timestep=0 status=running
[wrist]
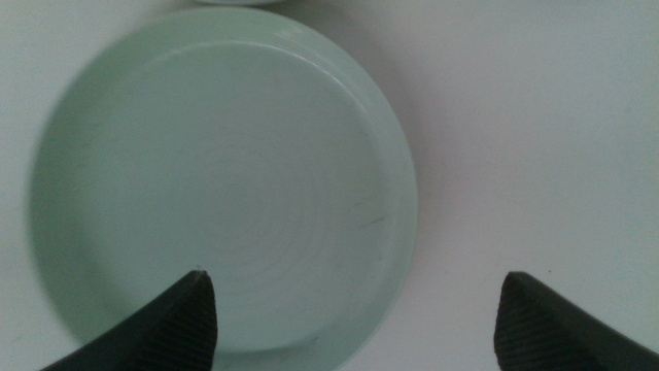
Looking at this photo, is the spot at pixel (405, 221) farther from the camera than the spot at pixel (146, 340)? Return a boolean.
true
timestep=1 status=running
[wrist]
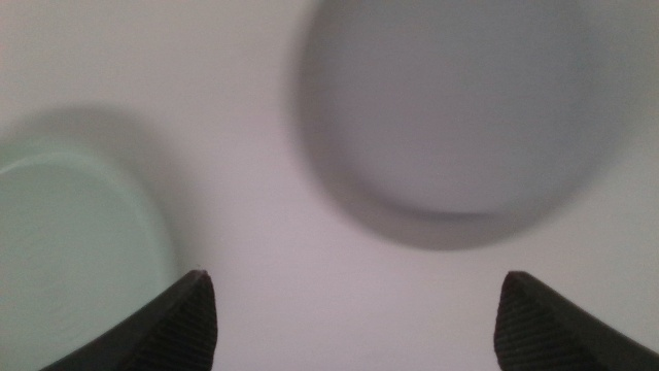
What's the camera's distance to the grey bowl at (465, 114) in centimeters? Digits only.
27.2
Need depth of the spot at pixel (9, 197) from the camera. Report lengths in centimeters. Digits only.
30.0
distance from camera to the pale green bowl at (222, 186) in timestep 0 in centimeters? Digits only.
23.7
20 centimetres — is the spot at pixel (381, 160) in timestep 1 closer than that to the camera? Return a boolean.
false
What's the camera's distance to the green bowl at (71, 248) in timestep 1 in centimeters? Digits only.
29.7
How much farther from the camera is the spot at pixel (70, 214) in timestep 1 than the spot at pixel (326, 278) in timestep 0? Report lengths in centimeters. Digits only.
6.2
